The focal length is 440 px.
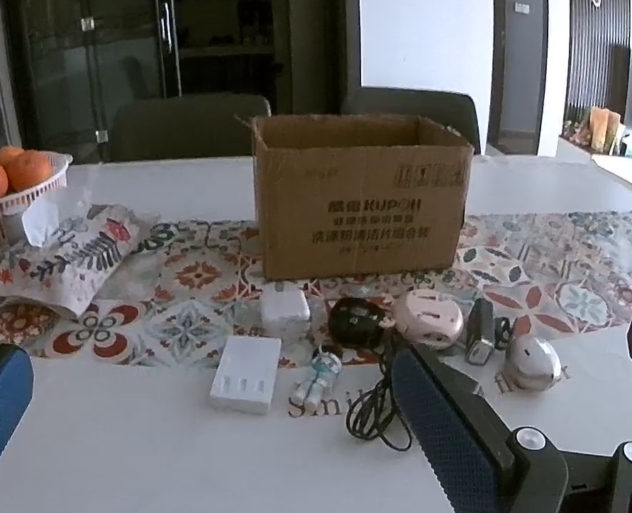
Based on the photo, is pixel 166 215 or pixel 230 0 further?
pixel 230 0

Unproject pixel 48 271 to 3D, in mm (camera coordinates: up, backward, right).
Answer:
(-19, -380, -266)

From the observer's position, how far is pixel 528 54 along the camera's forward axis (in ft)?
10.283

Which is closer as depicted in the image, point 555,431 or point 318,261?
point 555,431

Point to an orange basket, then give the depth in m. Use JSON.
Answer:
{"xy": [1, 195], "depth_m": 0.490}

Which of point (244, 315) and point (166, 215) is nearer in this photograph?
point (244, 315)

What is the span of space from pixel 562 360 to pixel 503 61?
3906 millimetres

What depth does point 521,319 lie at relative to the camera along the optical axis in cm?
43.9

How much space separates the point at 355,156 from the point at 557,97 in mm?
2978

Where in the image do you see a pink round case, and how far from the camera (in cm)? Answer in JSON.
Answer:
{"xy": [432, 317], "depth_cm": 39.1}

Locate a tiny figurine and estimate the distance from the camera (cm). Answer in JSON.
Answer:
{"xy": [316, 374], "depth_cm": 34.1}

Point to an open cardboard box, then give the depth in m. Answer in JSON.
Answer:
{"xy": [360, 195], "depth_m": 0.444}

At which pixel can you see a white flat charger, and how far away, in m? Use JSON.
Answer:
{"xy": [244, 374], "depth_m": 0.343}

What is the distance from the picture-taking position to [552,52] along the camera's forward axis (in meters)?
2.556

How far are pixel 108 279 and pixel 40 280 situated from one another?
0.097 metres

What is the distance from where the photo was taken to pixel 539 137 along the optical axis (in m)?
2.949

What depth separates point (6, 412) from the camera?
77 millimetres

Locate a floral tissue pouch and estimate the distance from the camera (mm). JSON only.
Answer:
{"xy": [67, 264], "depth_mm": 391}

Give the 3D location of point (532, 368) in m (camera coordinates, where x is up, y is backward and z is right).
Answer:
(-0.099, -0.343, 0.195)

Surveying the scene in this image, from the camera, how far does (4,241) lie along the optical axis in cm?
50.1

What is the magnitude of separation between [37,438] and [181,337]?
0.552 feet

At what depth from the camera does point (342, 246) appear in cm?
47.4

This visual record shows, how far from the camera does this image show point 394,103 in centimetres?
105.5
